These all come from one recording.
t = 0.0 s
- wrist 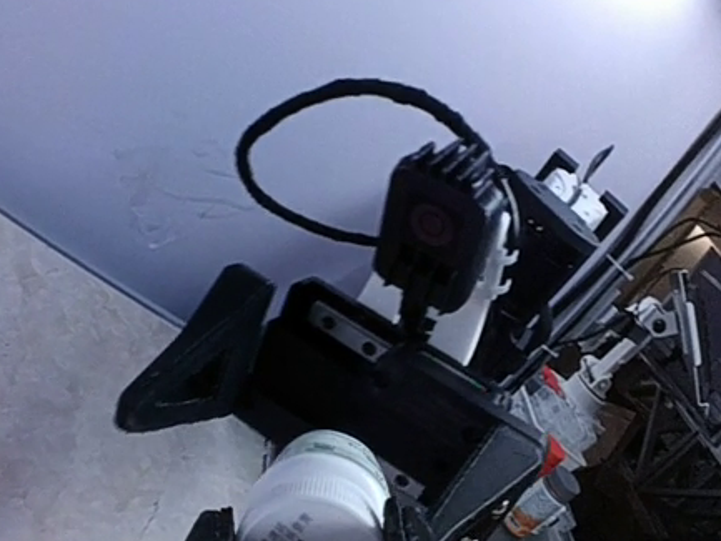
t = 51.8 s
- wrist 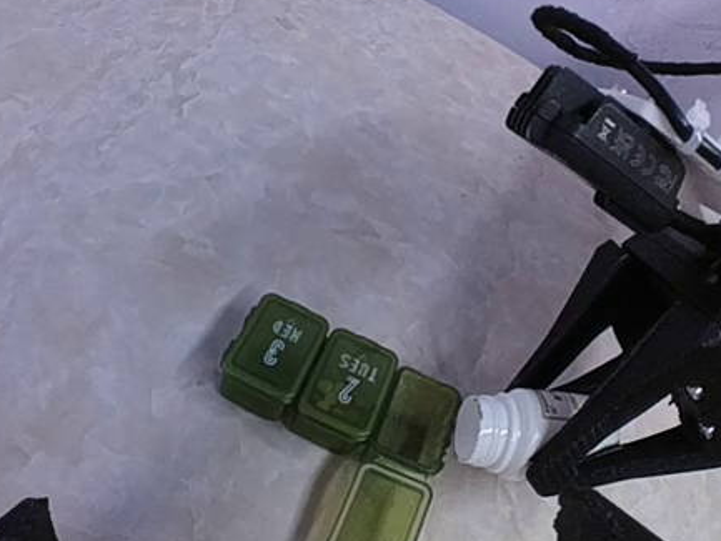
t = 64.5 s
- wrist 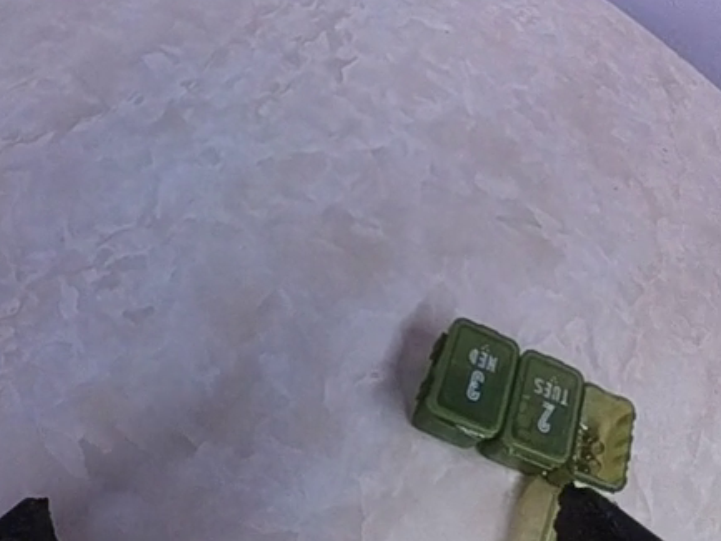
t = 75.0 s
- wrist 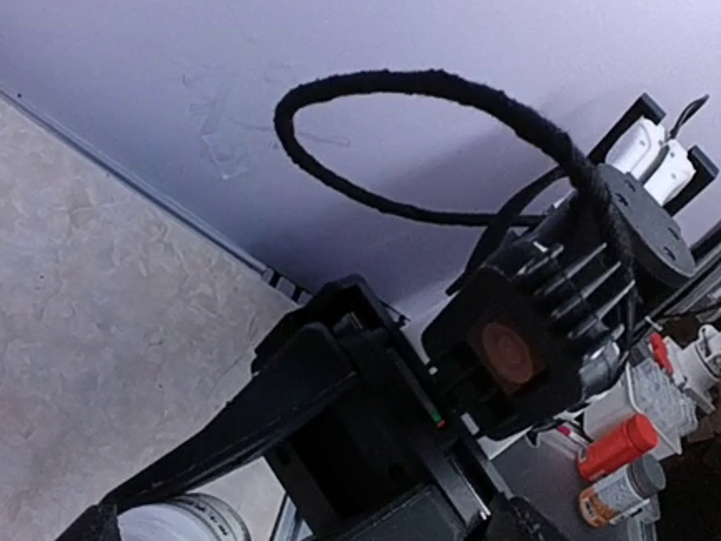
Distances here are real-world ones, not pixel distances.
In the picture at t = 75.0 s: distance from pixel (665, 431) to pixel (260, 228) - 24.7 inches
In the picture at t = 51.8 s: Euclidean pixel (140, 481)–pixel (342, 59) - 12.5 inches
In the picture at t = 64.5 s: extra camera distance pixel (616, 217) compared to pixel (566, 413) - 4.1 inches
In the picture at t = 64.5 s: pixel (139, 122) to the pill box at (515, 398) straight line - 7.9 inches
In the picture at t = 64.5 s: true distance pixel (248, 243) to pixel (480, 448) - 4.8 inches
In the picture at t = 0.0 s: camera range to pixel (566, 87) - 25.0 inches
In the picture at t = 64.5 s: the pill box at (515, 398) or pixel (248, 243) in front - the pill box at (515, 398)
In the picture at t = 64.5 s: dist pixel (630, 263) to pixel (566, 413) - 4.8 inches
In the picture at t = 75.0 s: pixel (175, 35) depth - 22.4 inches
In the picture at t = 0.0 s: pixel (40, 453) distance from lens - 15.1 inches
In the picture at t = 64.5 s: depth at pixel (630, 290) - 11.1 inches
